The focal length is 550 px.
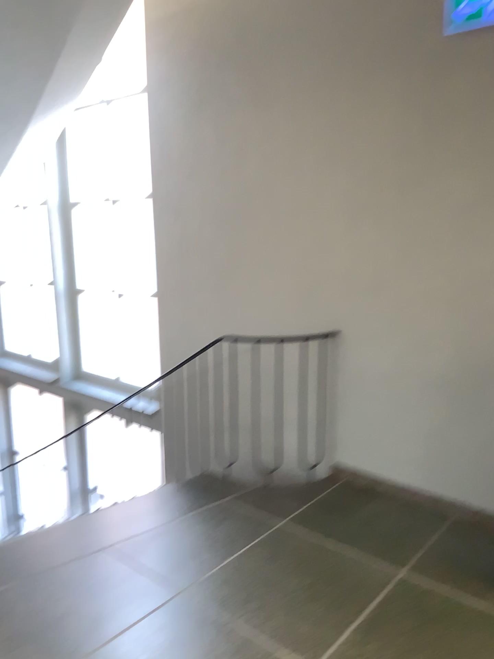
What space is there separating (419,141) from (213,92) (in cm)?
156

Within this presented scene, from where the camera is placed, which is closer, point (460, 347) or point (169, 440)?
point (460, 347)

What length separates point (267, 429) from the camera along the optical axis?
152 inches

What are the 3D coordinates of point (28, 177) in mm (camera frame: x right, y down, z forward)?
(-1864, -1271, 4656)

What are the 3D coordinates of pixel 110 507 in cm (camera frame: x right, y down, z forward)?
(-77, 100, 306)

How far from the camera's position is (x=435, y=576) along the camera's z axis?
7.91 feet

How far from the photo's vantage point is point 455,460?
9.74ft

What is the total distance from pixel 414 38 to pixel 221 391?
2.57 metres

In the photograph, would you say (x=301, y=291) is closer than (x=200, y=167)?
Yes

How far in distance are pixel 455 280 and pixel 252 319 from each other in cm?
143

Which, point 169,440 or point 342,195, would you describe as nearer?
point 342,195

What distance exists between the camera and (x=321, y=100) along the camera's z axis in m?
3.19

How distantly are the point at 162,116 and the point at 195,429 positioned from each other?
240 centimetres

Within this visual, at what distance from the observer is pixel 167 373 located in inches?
175

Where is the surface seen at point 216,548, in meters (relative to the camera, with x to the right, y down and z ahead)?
(-0.15, 1.07, 2.65)

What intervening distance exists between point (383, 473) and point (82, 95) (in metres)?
3.50

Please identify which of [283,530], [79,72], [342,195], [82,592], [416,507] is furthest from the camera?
[79,72]

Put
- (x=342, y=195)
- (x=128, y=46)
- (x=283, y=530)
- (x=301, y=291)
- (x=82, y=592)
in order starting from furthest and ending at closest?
(x=128, y=46) → (x=301, y=291) → (x=342, y=195) → (x=283, y=530) → (x=82, y=592)

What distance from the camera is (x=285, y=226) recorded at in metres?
3.49

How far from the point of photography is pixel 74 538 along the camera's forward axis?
2746 millimetres

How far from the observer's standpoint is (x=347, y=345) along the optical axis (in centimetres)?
332

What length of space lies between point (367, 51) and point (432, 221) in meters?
0.99

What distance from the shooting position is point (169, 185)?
164 inches
